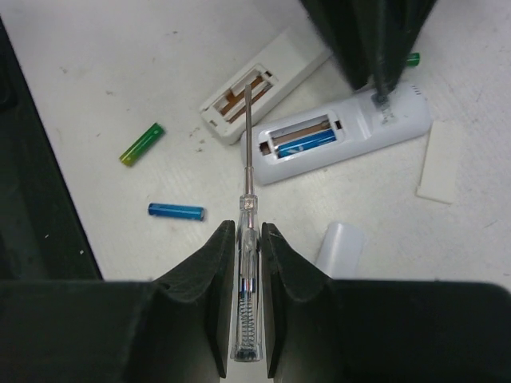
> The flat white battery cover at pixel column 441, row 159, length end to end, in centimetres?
6.4 centimetres
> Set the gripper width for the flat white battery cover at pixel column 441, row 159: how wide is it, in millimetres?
25 millimetres
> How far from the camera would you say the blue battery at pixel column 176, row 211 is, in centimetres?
24.4 centimetres
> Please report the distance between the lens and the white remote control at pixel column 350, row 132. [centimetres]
22.8 centimetres
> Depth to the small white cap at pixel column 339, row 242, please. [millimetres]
233 millimetres
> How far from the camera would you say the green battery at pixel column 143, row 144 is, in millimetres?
256 millimetres
